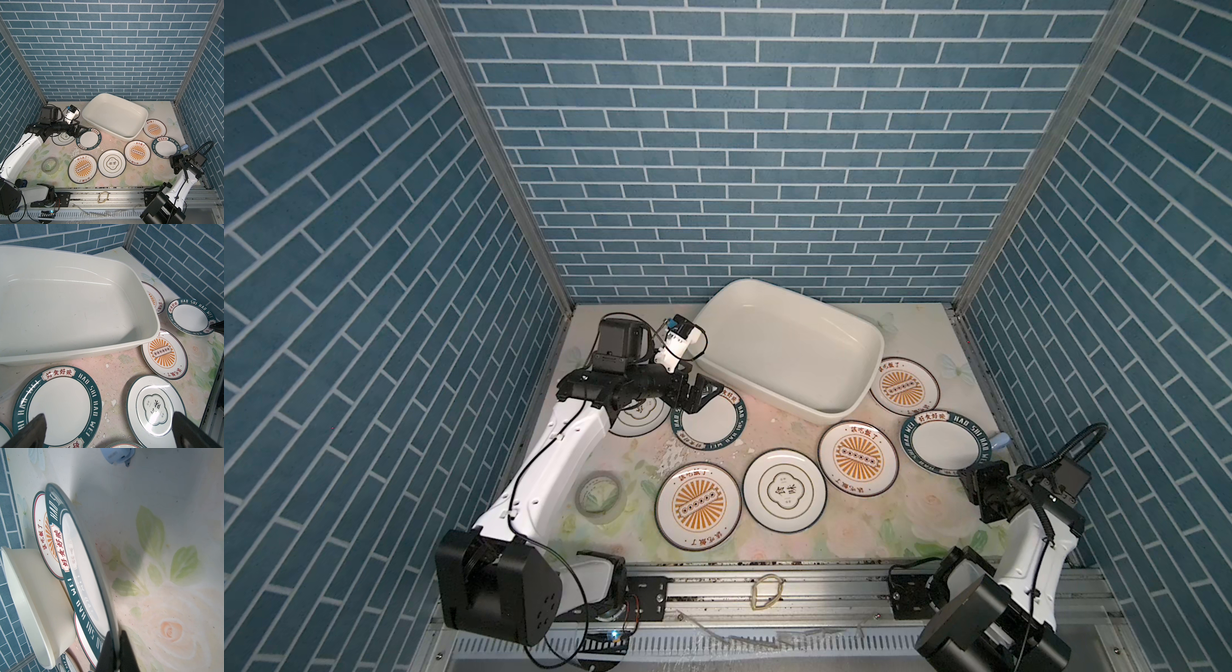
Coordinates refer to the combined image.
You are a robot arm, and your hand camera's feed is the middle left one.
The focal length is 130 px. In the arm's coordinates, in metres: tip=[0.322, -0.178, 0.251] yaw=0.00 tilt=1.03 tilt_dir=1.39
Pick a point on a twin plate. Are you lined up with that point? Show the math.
Twin plate: pixel (61, 409)
Going straight down, the gripper lands at: (78, 424)
Gap right in the picture ≈ -0.041 m
Gap up in the picture ≈ 0.027 m
Picture right, in the arm's axes = (cos(yaw), sin(yaw)) = (cos(0.00), sin(0.00)) = (1.000, 0.000)
Picture up, in the arm's axes = (-sin(yaw), cos(yaw)) = (0.000, 1.000)
Move = gap right × picture right + gap up × picture up = -0.041 × (1.000, 0.000) + 0.027 × (0.000, 1.000) = (-0.041, 0.027) m
New position = tip + move = (0.322, -0.178) + (-0.041, 0.027) = (0.281, -0.151) m
Length of the move = √((-0.041)² + 0.027²) = 0.049 m
Lined up (within 0.02 m)? 0.049 ≥ 0.02, so no
